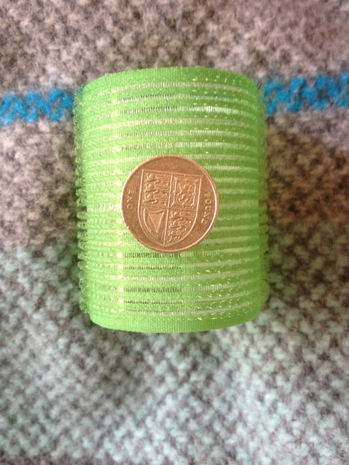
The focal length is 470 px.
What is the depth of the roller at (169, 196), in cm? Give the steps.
Edge pixels: (171, 67), (171, 332)
Physical size ≈ 7.7 cm
Size in pixels = 332 - 67 = 265 px
Depth = focal length × physical size / size in pixels = 470 × 7.7 / 265 = 13.7 cm
